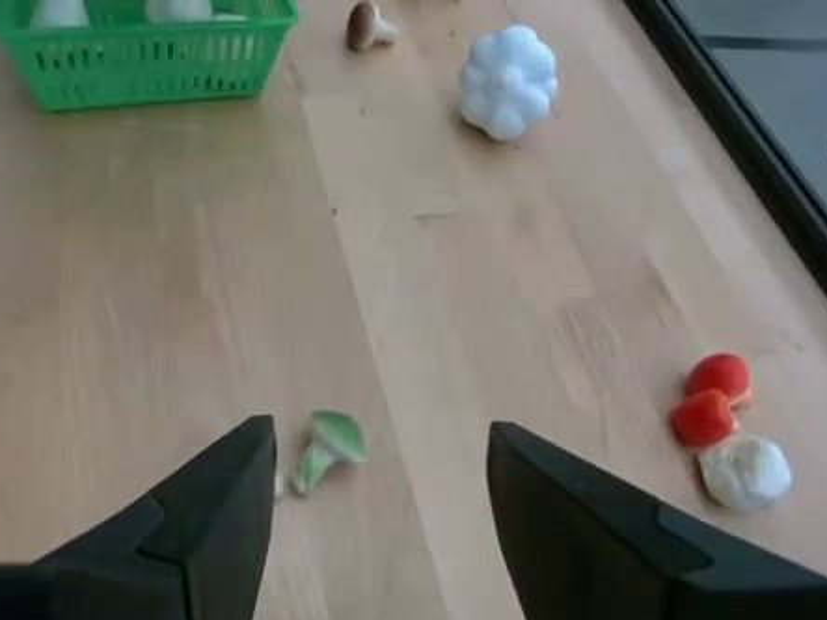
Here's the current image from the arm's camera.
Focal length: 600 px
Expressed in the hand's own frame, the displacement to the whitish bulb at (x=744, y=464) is 0.179 metres to the right, 0.095 metres down and 0.141 metres forward.
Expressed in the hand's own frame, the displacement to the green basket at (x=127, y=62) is 0.115 metres to the left, 0.080 metres up and 0.243 metres forward.
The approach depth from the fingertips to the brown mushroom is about 0.341 metres.
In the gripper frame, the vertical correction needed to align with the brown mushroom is 0.106 metres up.
